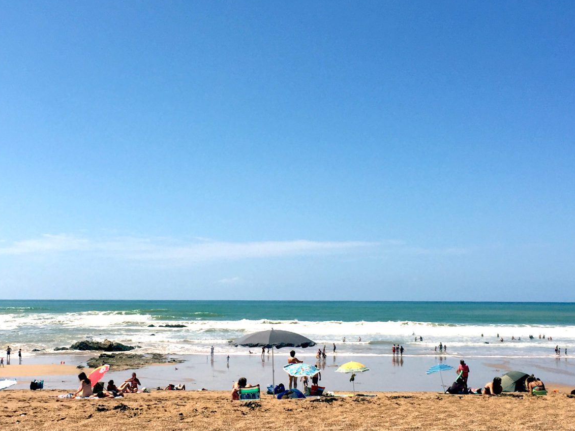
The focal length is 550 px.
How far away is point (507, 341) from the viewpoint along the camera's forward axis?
2128 inches

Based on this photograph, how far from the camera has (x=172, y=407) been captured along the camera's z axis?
14.3 metres

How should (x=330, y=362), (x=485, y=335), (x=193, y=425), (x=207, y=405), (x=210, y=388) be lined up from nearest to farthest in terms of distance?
(x=193, y=425)
(x=207, y=405)
(x=210, y=388)
(x=330, y=362)
(x=485, y=335)

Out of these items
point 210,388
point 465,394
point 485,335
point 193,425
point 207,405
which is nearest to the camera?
point 193,425

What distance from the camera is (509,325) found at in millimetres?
78113

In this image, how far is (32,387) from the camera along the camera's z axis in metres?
20.5

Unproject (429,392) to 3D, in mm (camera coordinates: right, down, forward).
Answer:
(5148, 6545, 20759)

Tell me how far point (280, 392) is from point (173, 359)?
21700 mm

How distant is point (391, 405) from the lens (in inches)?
601

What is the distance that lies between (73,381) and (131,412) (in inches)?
569

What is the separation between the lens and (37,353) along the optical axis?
1608 inches

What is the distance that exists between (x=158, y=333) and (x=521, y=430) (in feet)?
174

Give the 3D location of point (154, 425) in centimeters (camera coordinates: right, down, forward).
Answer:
(-296, 468, 1196)

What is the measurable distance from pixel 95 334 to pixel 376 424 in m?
53.8

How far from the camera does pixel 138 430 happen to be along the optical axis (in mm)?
11351

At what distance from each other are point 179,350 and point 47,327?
119 feet

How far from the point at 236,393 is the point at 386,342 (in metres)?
38.6

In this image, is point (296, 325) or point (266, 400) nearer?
point (266, 400)

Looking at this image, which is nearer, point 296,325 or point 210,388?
point 210,388

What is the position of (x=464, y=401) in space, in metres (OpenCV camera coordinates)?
(5.09, 5.44, 16.52)

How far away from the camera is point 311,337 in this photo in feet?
182

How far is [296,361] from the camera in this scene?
20.6m

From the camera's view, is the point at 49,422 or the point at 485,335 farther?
the point at 485,335
